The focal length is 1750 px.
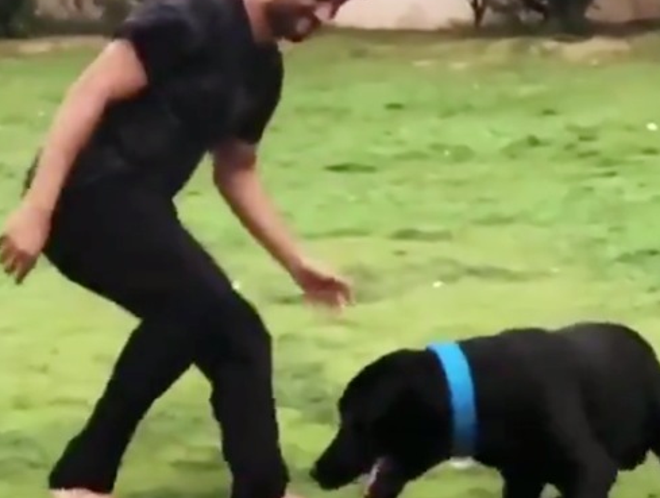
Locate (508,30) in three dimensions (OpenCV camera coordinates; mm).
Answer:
(994, -1219, 9735)

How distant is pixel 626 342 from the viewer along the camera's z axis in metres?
2.81

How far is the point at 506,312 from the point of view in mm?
4302

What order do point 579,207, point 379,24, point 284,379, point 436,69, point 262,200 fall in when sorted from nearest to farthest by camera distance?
point 262,200, point 284,379, point 579,207, point 436,69, point 379,24

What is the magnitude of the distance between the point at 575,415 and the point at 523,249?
7.83ft

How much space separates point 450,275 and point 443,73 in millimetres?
3630

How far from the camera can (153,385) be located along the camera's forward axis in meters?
2.89

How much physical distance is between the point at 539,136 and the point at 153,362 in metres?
3.81

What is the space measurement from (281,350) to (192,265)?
1197 millimetres

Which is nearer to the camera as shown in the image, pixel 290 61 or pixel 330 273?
pixel 330 273

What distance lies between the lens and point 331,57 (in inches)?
348

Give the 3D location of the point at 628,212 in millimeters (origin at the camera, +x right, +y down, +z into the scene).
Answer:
(914, -112, 5354)

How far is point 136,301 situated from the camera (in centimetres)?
288

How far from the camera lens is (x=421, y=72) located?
27.1ft

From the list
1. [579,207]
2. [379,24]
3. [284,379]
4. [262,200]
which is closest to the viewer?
[262,200]

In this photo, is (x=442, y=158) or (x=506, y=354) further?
(x=442, y=158)

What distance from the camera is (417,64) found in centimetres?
857

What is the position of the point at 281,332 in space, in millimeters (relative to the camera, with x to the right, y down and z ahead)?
(-116, 199, 4178)

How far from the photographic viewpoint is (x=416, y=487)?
3111 millimetres

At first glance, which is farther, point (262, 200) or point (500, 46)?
point (500, 46)

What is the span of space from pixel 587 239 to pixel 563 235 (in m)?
0.09

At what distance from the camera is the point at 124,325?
4.32 meters

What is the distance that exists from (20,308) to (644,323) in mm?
1576
